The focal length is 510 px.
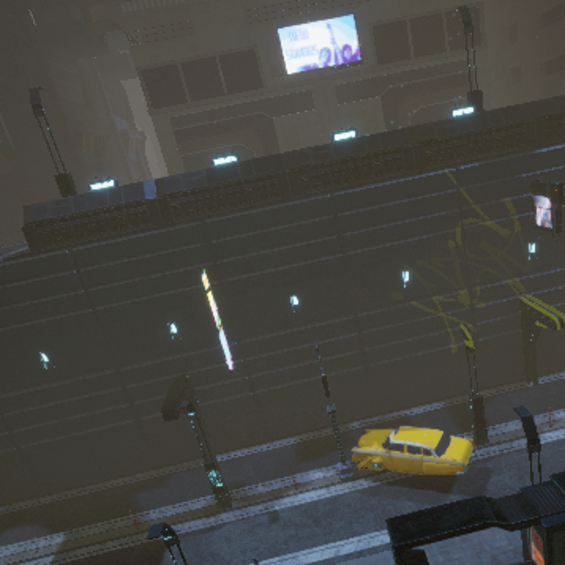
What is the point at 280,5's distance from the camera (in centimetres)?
3884

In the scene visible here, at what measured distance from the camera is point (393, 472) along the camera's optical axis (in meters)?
21.4

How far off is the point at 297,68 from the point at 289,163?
15.2 meters

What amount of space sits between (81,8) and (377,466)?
40.4 metres

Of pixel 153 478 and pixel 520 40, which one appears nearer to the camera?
pixel 153 478

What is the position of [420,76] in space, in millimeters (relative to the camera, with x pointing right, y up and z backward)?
(10138, 14516, -36931)

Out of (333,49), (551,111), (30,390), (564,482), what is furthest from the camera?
(333,49)

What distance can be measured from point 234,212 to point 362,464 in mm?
12882

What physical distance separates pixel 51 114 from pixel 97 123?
5.06 meters

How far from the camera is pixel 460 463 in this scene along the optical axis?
1840 centimetres

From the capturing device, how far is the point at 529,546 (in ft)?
45.4

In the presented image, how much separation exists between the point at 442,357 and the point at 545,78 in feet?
76.8

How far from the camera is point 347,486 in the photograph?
69.8ft

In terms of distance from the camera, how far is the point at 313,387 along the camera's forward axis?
2597 cm

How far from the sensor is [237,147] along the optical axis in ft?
125

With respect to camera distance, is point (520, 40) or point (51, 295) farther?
point (520, 40)

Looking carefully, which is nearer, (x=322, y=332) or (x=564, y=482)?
(x=564, y=482)

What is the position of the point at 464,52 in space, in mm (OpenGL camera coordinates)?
(13161, 16083, -36341)

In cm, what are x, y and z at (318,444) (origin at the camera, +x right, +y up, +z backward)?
(192, -843, -2530)

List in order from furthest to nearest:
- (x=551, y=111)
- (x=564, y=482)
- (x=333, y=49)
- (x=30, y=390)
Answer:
1. (x=333, y=49)
2. (x=30, y=390)
3. (x=551, y=111)
4. (x=564, y=482)

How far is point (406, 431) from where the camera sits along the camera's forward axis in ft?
67.2

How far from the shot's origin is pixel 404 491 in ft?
65.4

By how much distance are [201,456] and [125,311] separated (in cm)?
872
